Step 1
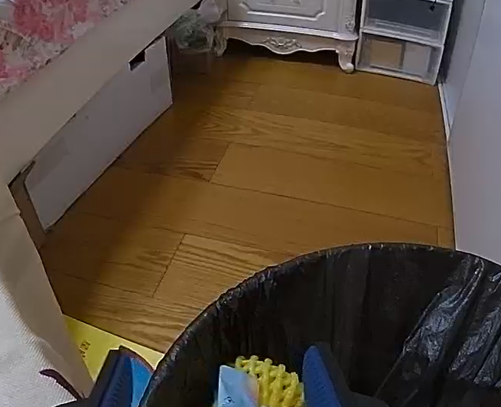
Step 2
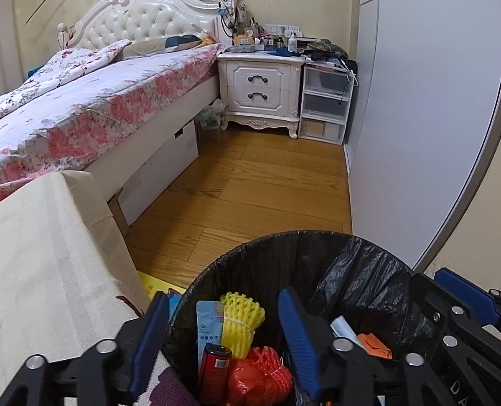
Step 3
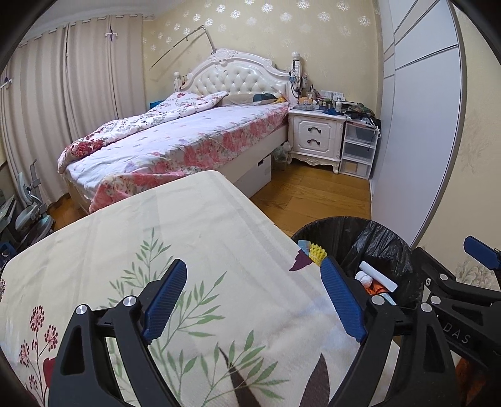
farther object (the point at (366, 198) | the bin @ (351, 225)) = point at (366, 198)
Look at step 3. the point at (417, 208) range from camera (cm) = 45.5
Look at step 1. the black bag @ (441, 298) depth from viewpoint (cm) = 26.5
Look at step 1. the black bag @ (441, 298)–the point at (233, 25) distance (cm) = 155.9
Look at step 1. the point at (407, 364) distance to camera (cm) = 25.6
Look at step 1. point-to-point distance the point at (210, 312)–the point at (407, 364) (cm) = 12.2
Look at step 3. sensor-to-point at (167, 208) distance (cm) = 32.3
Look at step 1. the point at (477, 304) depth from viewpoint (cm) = 25.6
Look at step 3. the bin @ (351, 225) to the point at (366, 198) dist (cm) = 126.5
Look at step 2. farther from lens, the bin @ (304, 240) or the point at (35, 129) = point at (35, 129)
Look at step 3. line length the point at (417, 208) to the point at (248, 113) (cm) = 122.0
